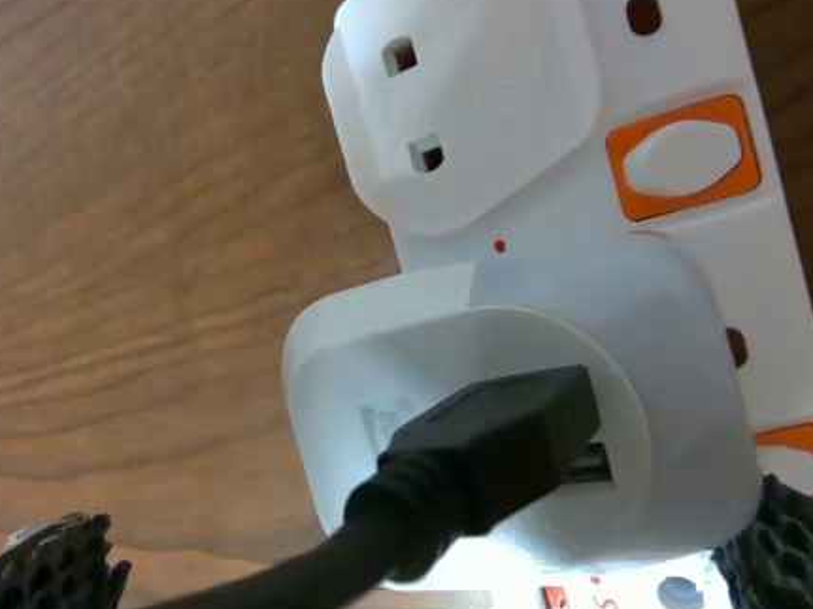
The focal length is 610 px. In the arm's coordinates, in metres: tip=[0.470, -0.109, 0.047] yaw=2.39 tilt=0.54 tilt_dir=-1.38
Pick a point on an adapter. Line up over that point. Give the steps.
Adapter: at (693, 402)
Spot straight below the gripper: (494, 445)
Error right in the image ≈ 0.042 m
Error up in the image ≈ 0.028 m
Image right, in the arm's axes = (cos(yaw), sin(yaw)) = (cos(2.39), sin(2.39)) = (-0.731, 0.683)
Image up, in the arm's axes = (-sin(yaw), cos(yaw)) = (-0.683, -0.731)
Move = error right · image right + error up · image up = 0.042 · (-0.731, 0.683) + 0.028 · (-0.683, -0.731) = (-0.050, 0.008) m
Target = tip + move = (0.470, -0.109) + (-0.050, 0.008) = (0.420, -0.101) m
Length of the move = √((-0.050)² + 0.008²) = 0.051 m
Lined up before moving (within 0.02 m)? 0.051 ≥ 0.02, so no
